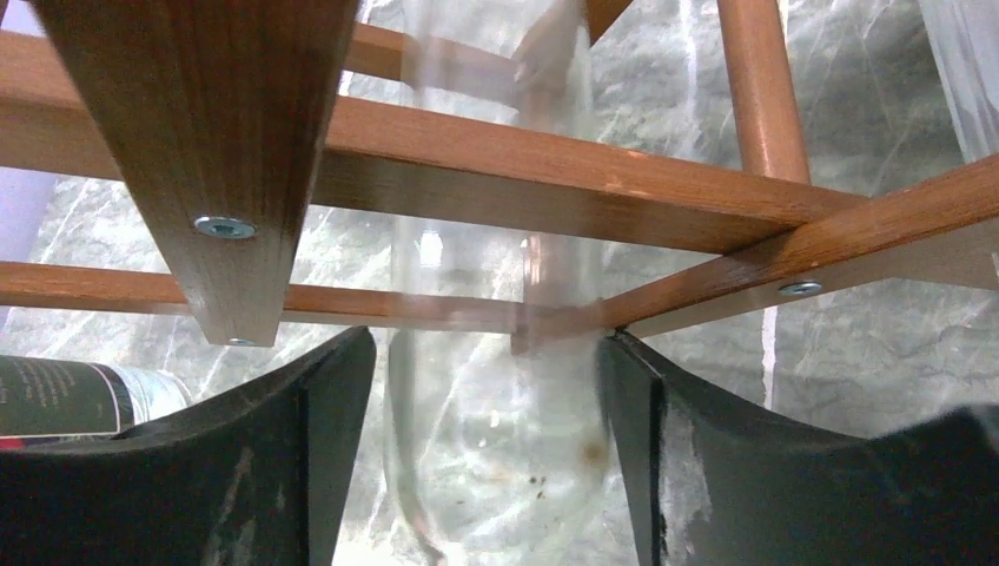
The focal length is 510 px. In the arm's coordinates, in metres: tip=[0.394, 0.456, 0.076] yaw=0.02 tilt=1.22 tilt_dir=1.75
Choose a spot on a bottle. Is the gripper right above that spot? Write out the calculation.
Bottle: pixel (497, 439)
Going straight down, the gripper lands at: (488, 344)
Offset right in the picture: about 0.012 m
Offset up in the picture: about -0.026 m
Picture right, in the arm's axes = (cos(yaw), sin(yaw)) = (cos(0.02), sin(0.02)) = (1.000, 0.020)
Picture up, in the arm's axes = (-sin(yaw), cos(yaw)) = (-0.020, 1.000)
Move = offset right * picture right + offset up * picture up = 0.012 * (1.000, 0.020) + (-0.026) * (-0.020, 1.000) = (0.013, -0.026) m
New position = tip + move = (0.394, 0.456) + (0.013, -0.026) = (0.407, 0.430) m
Distance to move = sqrt(0.013^2 + (-0.026)^2) = 0.029 m
Lined up (within 0.02 m)? 0.029 >= 0.02, so no
